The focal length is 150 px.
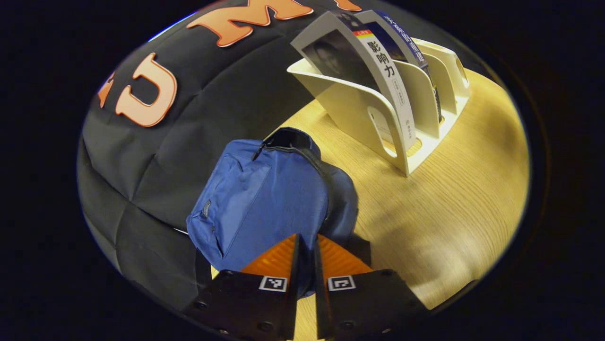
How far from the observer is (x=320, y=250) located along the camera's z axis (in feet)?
0.326

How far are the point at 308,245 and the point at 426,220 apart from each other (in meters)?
0.181

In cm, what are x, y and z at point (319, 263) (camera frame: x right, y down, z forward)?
(1.1, 6.7, 8.1)

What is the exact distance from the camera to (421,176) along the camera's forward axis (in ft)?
0.622

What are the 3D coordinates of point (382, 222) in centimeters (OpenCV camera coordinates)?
(11.9, 8.3, 18.9)

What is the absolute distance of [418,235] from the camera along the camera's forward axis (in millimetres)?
150

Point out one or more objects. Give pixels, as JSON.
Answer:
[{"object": "blue schoolbag", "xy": [264, 199]}, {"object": "dark blue book", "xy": [401, 38]}, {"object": "wooden table", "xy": [453, 189]}, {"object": "grey-covered book", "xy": [378, 61]}, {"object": "white bookshelf", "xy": [359, 113]}]

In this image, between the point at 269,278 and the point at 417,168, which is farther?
the point at 417,168

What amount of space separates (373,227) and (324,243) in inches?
4.80

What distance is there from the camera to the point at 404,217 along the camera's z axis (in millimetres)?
176

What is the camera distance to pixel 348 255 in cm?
8.9

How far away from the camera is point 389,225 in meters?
0.182

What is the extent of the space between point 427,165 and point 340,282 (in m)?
0.249

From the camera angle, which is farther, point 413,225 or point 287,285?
point 413,225

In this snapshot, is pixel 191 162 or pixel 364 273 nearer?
pixel 364 273

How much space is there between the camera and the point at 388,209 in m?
0.194

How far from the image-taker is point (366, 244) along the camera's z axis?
181mm

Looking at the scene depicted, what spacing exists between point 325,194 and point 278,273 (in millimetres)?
89
